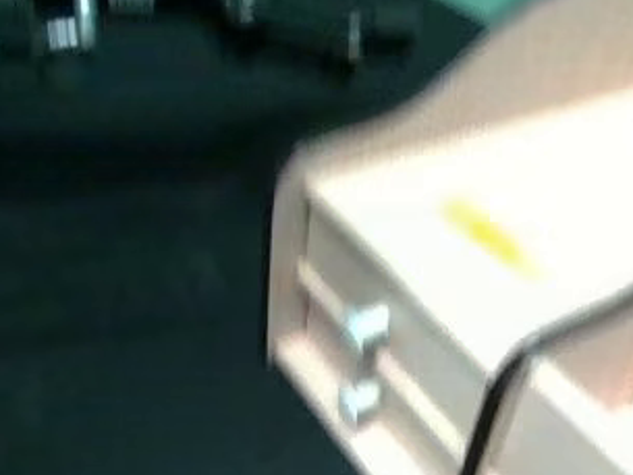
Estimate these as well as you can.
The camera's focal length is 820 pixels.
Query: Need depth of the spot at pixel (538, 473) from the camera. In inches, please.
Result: Estimated at 8.7 in.
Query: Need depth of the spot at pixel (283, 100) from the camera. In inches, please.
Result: Estimated at 20.5 in.
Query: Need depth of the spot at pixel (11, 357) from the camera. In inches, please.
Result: Estimated at 12.7 in.
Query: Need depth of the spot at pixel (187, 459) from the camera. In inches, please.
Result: Estimated at 11.4 in.
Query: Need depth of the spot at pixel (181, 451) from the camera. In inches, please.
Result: Estimated at 11.5 in.
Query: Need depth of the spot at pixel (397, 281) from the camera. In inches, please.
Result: Estimated at 9.9 in.
